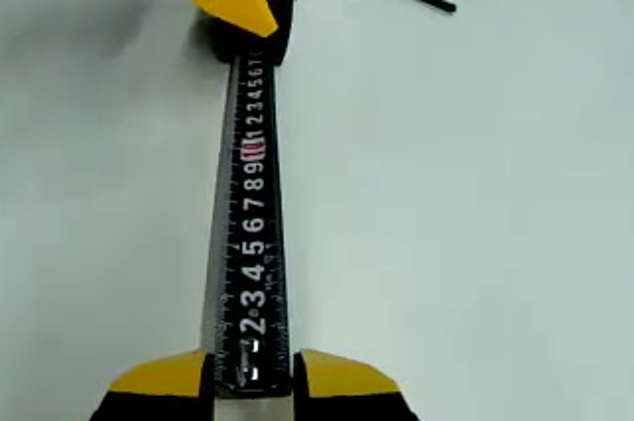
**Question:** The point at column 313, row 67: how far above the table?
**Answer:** around 0 mm

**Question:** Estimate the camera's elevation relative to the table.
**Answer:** around 147 mm

